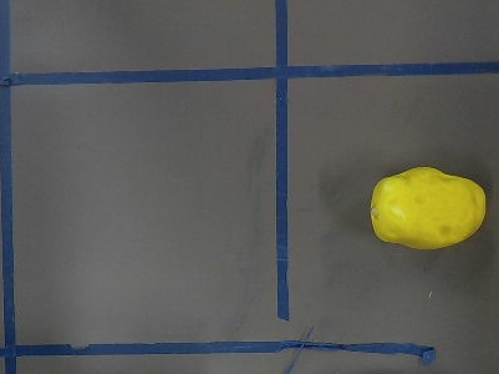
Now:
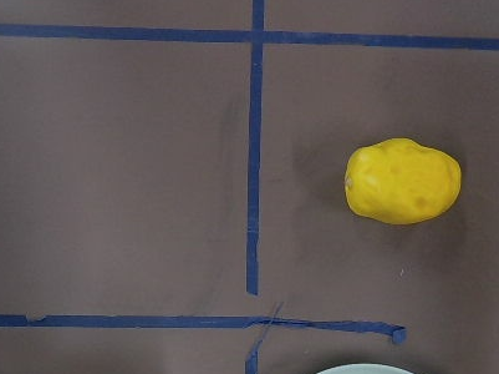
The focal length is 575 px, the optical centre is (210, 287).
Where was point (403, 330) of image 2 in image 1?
[433, 351]
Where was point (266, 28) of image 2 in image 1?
[290, 63]
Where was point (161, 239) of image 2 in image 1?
[194, 270]
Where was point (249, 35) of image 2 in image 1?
[273, 71]
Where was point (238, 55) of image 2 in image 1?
[263, 91]
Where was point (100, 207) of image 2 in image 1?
[136, 241]
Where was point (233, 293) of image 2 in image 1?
[265, 319]
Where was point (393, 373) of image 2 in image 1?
out of view
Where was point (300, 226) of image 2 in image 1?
[328, 253]
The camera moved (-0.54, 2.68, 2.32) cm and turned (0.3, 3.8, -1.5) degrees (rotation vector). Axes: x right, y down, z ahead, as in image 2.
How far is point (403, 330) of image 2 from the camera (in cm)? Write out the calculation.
Same point in image 1: (433, 351)
Lens distortion: small
Without the rotation = (433, 351) rotated by (-0.3, -3.8, 1.5) degrees = (389, 358)
Disparity in y = 358 - 330 = 28 px
Pixels from centre = 358 - 287 = 71 px
Depth = (focal length × move down - pixels from centre × move ahead) / disparity = (575 × 2.68 - 71 × 2.32) / 28 = (1541 - 164.72) / 28 = 1376.28 / 28 = 49.2 cm
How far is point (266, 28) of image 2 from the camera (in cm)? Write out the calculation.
Same point in image 1: (290, 63)
Lens distortion: small
Without the rotation = (290, 63) rotated by (-0.3, -3.8, 1.5) degrees = (257, 70)
Disparity in y = 70 - 28 = 42 px
Pixels from centre = 70 - 287 = -217 px
Depth = (focal length × move down - pixels from centre × move ahead) / disparity = (575 × 2.68 - (-217) × 2.32) / 42 = (1541 - (-503.44)) / 42 = 2044.44 / 42 = 48.7 cm
